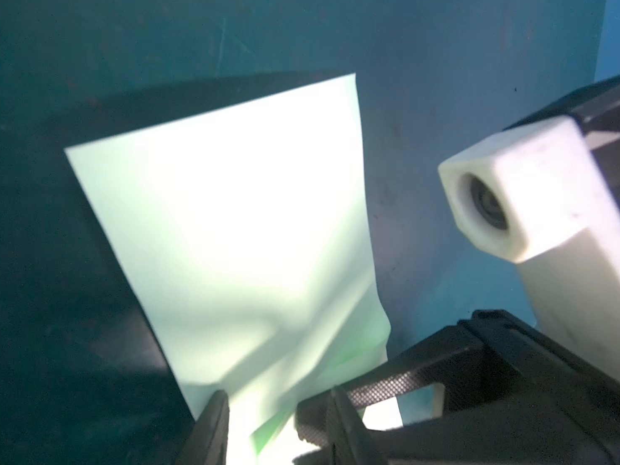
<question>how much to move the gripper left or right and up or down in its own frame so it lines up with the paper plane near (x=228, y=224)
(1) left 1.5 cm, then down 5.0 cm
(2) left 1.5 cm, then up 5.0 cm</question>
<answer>2</answer>
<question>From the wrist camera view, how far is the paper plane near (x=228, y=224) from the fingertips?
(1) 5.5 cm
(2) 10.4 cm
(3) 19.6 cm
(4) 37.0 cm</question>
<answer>1</answer>
